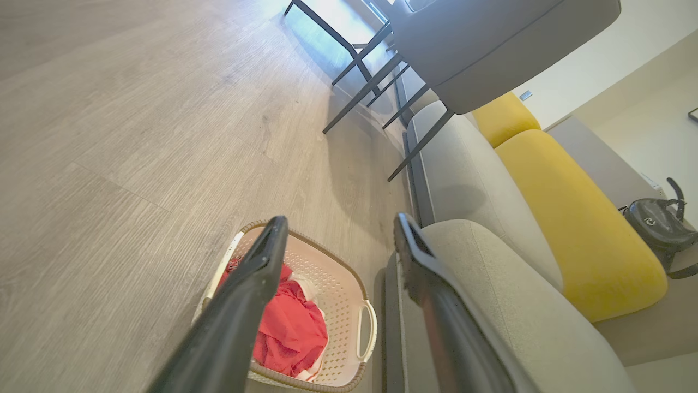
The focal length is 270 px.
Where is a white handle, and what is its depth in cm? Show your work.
Pixel: (364, 356)
Edge pixels: (365, 361), (368, 301)
Apparent span = √((368 - 365)² + (361 - 301)²) = 60 px
Real span ≈ 10.5 cm
Depth = focal length · real span / apparent span = 270 · 10.5 / 60 = 47.2 cm
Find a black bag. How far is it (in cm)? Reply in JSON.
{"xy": [641, 216], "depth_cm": 139.1}
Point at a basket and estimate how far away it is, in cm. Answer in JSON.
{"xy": [342, 302], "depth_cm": 56.1}
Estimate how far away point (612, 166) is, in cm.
165.1
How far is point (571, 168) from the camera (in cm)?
155.2
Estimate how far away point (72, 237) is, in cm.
39.8
